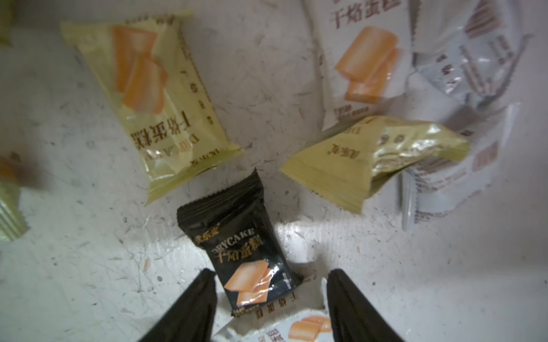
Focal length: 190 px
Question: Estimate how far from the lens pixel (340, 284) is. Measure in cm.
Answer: I'd say 8.1 cm.

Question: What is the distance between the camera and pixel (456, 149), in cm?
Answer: 9.4 cm from the camera.

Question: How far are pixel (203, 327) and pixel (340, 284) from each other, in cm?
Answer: Roughly 6.0 cm in a straight line.

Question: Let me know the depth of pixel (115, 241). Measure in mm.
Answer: Around 112 mm.

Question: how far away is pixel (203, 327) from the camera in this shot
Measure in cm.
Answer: Roughly 8.0 cm from the viewpoint.

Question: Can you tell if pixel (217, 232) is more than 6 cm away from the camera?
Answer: Yes

